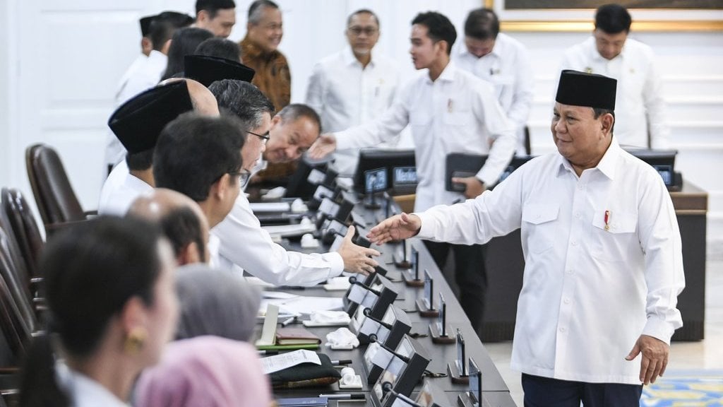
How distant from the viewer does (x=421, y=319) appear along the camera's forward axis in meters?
5.76

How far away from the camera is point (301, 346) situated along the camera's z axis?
16.4 ft

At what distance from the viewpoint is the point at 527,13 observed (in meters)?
13.7

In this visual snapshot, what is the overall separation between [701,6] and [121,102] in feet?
18.0

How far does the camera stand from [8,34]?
13.0m

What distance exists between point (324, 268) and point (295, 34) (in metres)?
7.97

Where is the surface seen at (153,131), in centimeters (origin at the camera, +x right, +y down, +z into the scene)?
(-53, -18, 459)

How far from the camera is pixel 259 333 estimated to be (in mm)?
5072

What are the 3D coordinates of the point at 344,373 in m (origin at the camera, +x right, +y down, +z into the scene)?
(-0.04, 0.43, 4.59)

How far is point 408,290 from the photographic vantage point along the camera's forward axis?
6.40 m

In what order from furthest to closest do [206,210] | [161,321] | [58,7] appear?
[58,7]
[206,210]
[161,321]

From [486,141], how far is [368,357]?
14.6 ft

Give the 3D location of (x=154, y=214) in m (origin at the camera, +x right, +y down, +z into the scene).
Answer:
(-0.32, 0.02, 2.76)

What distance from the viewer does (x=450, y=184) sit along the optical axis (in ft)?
28.5

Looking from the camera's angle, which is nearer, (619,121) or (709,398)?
(709,398)

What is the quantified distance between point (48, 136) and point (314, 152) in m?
5.05

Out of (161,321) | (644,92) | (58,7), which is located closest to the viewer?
(161,321)

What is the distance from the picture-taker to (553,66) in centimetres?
1384

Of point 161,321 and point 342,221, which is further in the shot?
point 342,221

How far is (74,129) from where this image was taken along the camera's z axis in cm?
1321

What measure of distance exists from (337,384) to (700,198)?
5.13m

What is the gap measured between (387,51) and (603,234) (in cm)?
832

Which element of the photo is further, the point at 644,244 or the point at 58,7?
the point at 58,7
